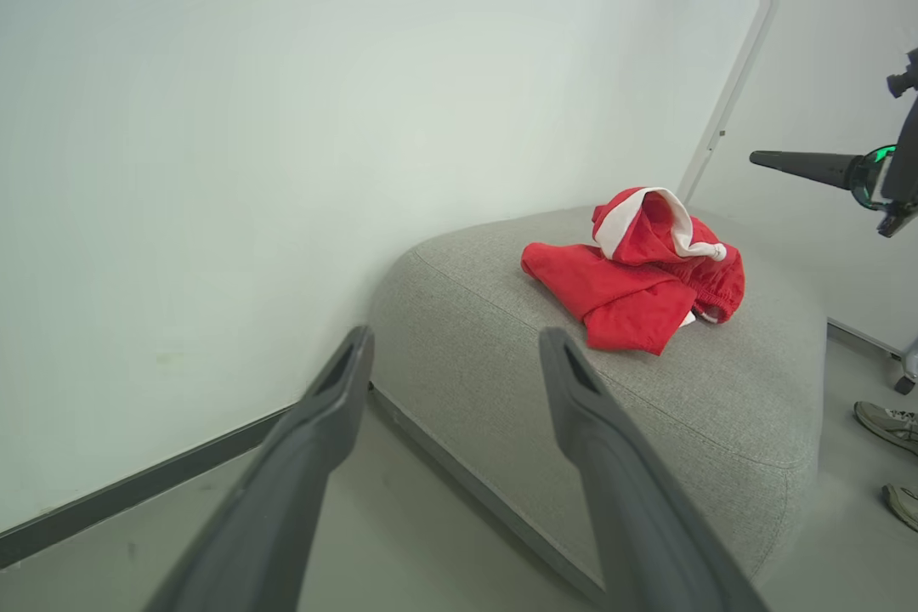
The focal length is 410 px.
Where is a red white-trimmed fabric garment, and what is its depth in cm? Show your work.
Location: (657, 274)
Opposite edges: (573, 314), (713, 233)
Size in pixels = √((713 - 573)² + (314 - 233)²) = 162 px
Real size ≈ 17.7 cm
Distance from the camera = focal length · real size / size in pixels = 410 · 17.7 / 162 = 44.8 cm
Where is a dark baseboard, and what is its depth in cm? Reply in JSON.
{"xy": [23, 541], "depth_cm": 42.9}
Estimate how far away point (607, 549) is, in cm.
8.0
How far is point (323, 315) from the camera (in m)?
0.607
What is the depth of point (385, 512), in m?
0.591
